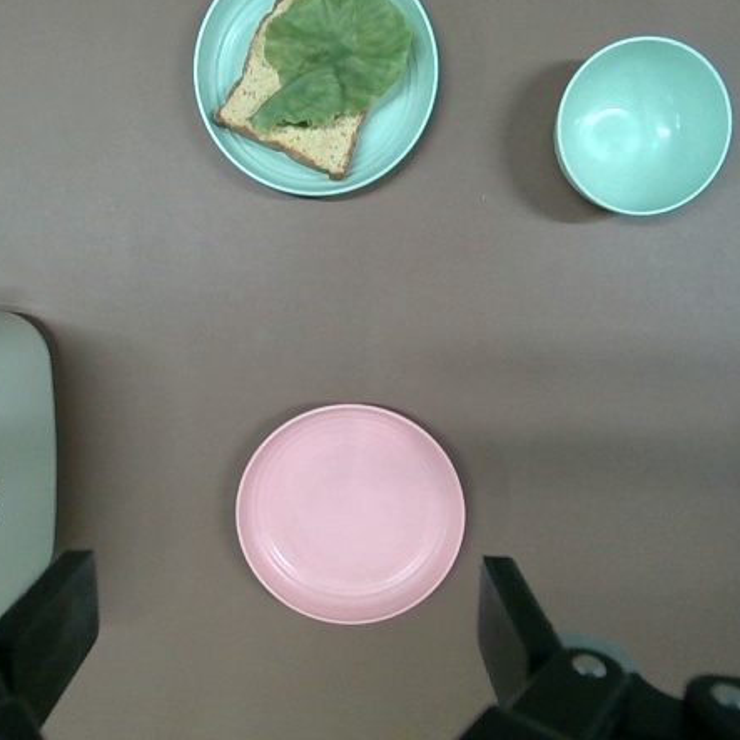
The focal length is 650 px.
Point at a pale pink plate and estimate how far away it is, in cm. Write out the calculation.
Location: (349, 498)
Opposite edges: (236, 513), (463, 513)
Apparent size = 463 − 236 = 227 px
True size ≈ 19.8 cm
Distance = focal length × true size ÷ apparent size = 650 × 19.8 ÷ 227 = 56.7 cm
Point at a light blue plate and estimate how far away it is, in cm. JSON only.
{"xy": [395, 126], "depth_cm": 54.0}
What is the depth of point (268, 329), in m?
0.569
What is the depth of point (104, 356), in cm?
57.2
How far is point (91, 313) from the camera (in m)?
0.568
